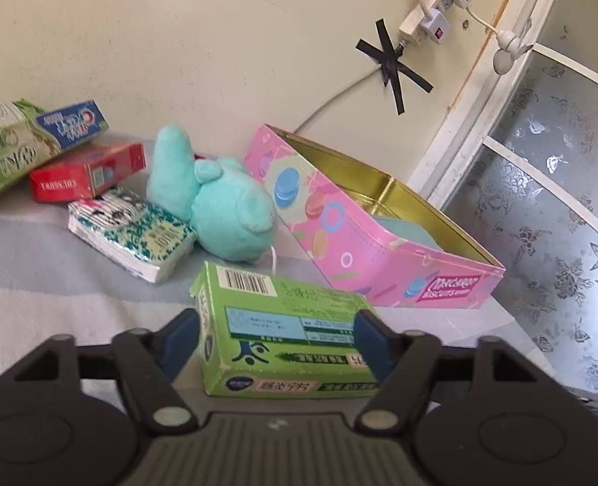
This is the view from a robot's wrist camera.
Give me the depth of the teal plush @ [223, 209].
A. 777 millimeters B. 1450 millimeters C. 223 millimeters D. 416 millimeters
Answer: C
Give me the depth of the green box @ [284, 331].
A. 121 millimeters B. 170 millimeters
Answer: B
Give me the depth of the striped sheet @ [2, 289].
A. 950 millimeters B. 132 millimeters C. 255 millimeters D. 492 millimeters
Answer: B
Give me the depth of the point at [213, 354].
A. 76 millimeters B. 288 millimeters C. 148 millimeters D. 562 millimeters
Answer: C
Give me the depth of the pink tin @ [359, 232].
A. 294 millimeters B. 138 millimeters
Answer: A
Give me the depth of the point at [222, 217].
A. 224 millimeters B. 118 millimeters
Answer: A
